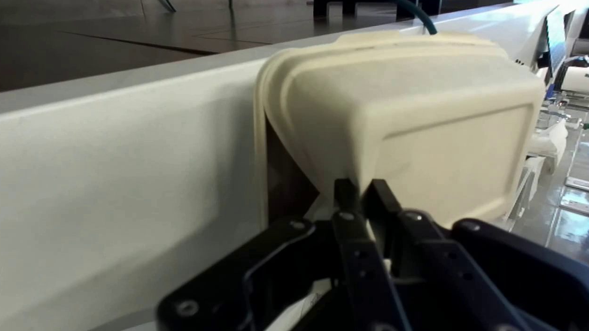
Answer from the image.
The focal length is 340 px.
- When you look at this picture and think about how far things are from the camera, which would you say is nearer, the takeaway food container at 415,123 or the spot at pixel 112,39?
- The takeaway food container at 415,123 is closer.
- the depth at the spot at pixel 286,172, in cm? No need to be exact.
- That's 20 cm.
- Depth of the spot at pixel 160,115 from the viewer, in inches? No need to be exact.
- 7 in from the camera.
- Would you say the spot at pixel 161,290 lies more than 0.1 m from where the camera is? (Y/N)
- Y
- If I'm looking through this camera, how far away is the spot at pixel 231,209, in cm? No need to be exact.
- Around 23 cm.
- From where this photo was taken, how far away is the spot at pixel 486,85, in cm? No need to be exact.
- It's roughly 19 cm from the lens.
